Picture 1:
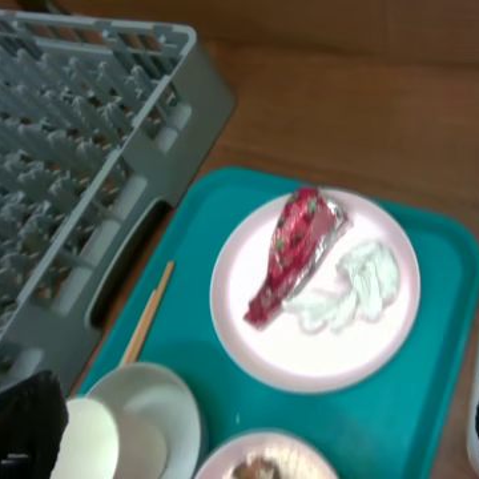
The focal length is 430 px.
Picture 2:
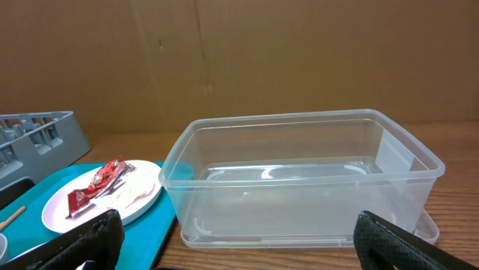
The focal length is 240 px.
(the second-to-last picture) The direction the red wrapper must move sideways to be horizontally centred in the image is left.
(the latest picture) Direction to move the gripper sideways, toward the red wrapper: left.
